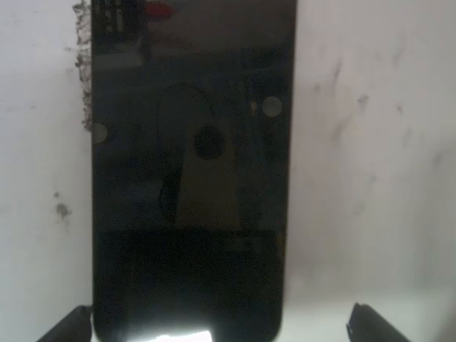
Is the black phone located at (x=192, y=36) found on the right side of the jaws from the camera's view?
No.
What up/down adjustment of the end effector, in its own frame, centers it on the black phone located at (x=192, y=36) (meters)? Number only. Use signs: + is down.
-0.08
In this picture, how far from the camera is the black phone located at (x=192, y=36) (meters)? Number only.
0.09
